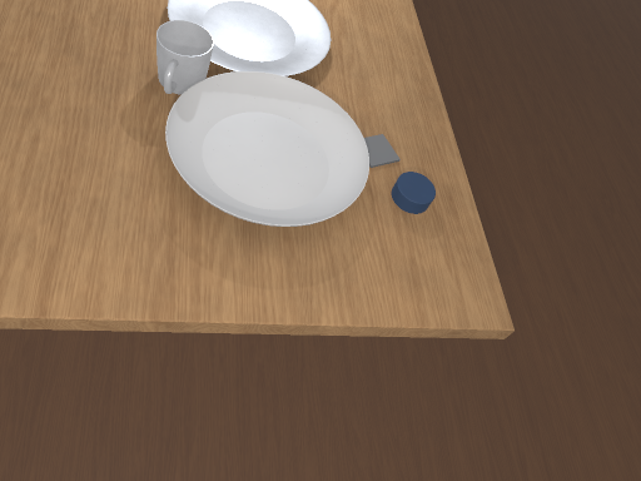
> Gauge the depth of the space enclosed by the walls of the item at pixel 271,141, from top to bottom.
~1.3 inches
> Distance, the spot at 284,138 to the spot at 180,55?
~6.9 inches
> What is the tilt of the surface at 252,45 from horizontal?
~0 deg
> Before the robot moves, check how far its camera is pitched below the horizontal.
~52 deg
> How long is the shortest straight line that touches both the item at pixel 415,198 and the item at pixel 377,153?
~1.4 inches
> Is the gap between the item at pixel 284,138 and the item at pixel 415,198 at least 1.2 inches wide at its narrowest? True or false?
True
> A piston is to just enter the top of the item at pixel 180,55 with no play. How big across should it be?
~2.8 inches
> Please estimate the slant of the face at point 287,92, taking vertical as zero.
~53 deg
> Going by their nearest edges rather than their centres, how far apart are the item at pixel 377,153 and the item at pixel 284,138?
~1.0 inches
